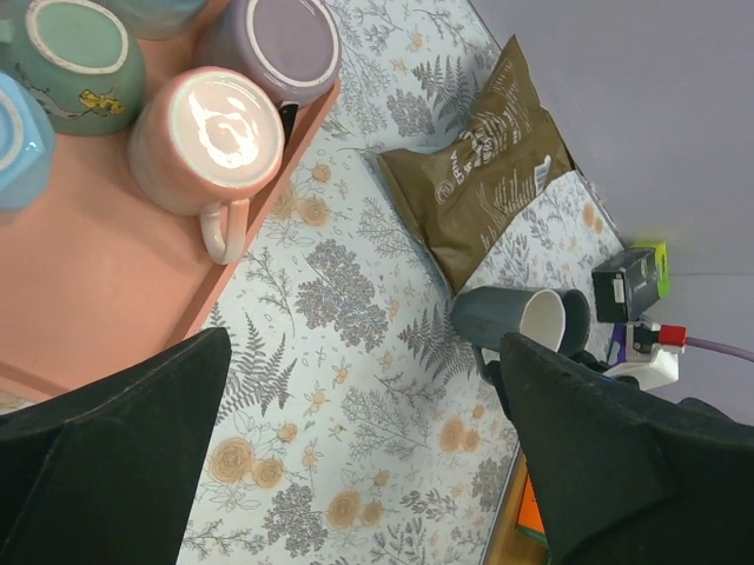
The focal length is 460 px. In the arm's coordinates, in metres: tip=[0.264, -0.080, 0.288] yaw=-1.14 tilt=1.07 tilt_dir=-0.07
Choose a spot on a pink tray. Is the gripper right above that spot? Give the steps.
Pink tray: at (111, 277)
Where the gripper would land: (142, 309)
Gap right in the picture ≈ -0.021 m
Gap up in the picture ≈ 0.024 m
Picture right, in the arm's axes = (cos(yaw), sin(yaw)) = (cos(-1.14), sin(-1.14)) = (0.418, -0.909)
Picture up, in the arm's axes = (-sin(yaw), cos(yaw)) = (0.909, 0.418)
Move = gap right × picture right + gap up × picture up = -0.021 × (0.418, -0.909) + 0.024 × (0.909, 0.418) = (0.013, 0.029) m
Goal = tip + move = (0.264, -0.080) + (0.013, 0.029) = (0.277, -0.051) m
Distance to move = √(0.013² + 0.029²) = 0.032 m
Lined up (within 0.02 m)? 0.032 ≥ 0.02, so no
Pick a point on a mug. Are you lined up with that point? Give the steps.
Mug: at (205, 144)
Where the gripper would land: (142, 309)
Gap right in the picture ≈ 0.010 m
Gap up in the picture ≈ 0.103 m
Picture right, in the arm's axes = (cos(yaw), sin(yaw)) = (cos(-1.14), sin(-1.14)) = (0.418, -0.909)
Picture up, in the arm's axes = (-sin(yaw), cos(yaw)) = (0.909, 0.418)
Move = gap right × picture right + gap up × picture up = 0.010 × (0.418, -0.909) + 0.103 × (0.909, 0.418) = (0.098, 0.034) m
Goal = tip + move = (0.264, -0.080) + (0.098, 0.034) = (0.362, -0.046) m
Distance to move = √(0.098² + 0.034²) = 0.104 m
Lined up (within 0.02 m)? 0.104 ≥ 0.02, so no
